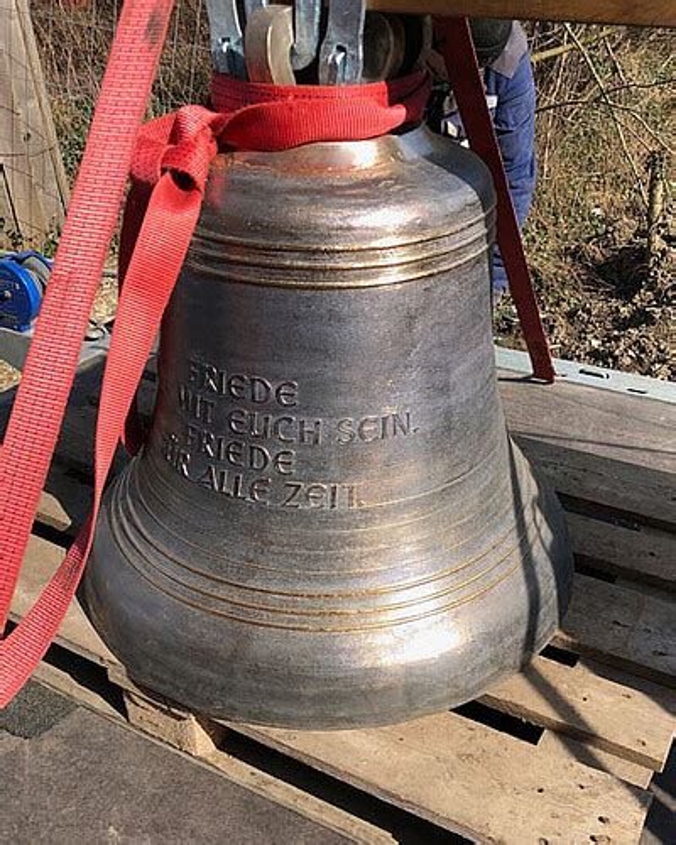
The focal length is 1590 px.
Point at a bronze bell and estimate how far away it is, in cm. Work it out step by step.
Location: (332, 453)
Edges: (306, 727), (357, 144)
Size in pixels = sqrt((357 - 306)^2 + (727 - 144)^2) = 585 px
Actual size: about 60.0 cm
Depth = focal length * actual size / size in pixels = 1590 * 60.0 / 585 = 163.1 cm
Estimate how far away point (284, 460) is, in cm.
161.6
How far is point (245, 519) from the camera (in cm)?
164.6
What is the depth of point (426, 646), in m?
1.63
